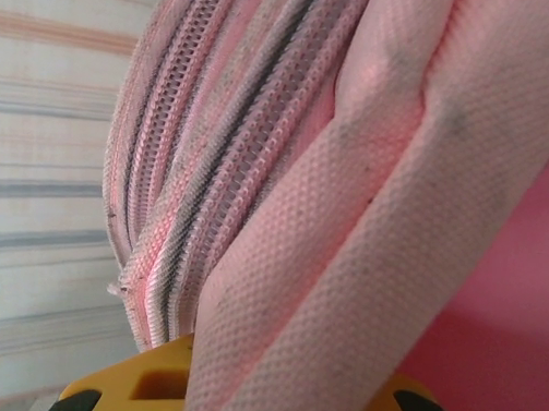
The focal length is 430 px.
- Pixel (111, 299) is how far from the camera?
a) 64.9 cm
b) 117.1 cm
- a
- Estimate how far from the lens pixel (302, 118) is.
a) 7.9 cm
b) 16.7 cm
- a
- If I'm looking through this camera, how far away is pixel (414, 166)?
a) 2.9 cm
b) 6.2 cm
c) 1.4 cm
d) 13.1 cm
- b
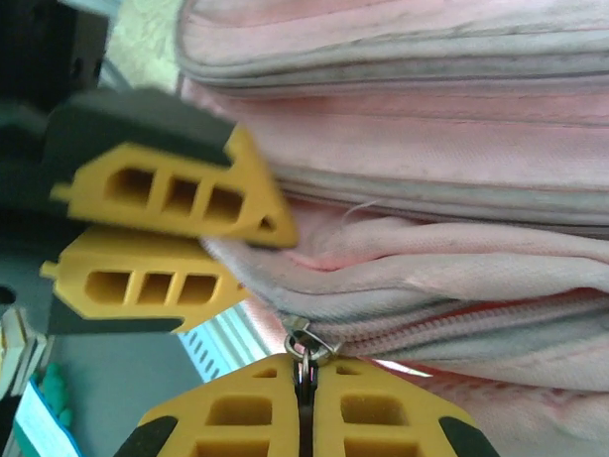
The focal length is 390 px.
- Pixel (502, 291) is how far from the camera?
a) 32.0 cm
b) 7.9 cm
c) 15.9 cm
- b
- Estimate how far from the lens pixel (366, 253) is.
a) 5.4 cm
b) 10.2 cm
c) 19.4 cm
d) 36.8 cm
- b
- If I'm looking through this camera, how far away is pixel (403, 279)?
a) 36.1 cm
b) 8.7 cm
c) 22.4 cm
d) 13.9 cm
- b
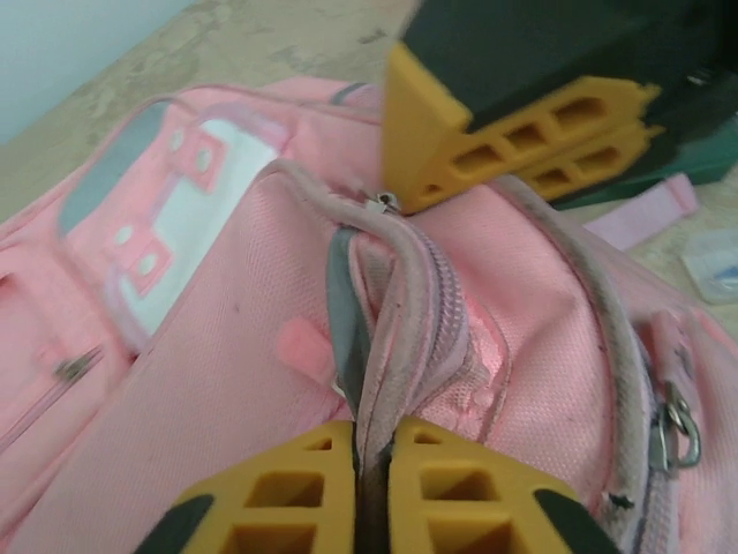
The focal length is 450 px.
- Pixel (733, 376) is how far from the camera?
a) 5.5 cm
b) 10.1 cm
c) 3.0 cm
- b
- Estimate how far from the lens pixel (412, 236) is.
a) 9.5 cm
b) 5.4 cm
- a
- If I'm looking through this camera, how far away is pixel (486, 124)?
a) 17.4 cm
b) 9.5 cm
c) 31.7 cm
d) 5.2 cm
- b
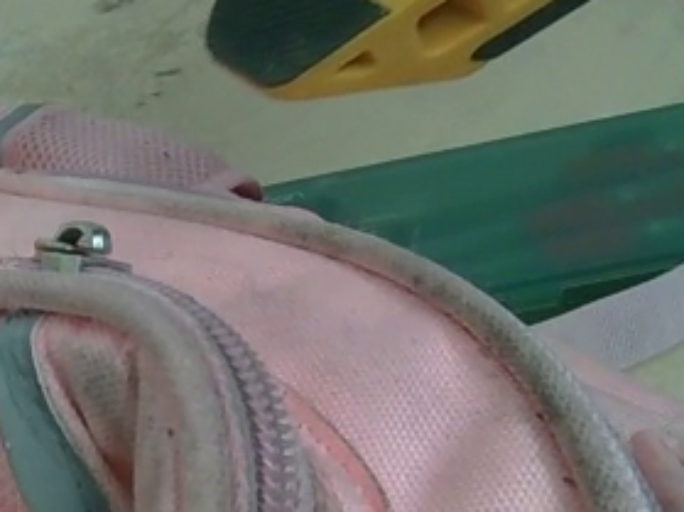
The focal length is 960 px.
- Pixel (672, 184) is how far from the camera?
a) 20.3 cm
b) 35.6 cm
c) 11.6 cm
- b
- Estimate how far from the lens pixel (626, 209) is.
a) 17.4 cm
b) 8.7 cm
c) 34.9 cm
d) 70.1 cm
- c
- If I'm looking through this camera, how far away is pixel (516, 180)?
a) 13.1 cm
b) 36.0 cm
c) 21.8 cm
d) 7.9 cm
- b
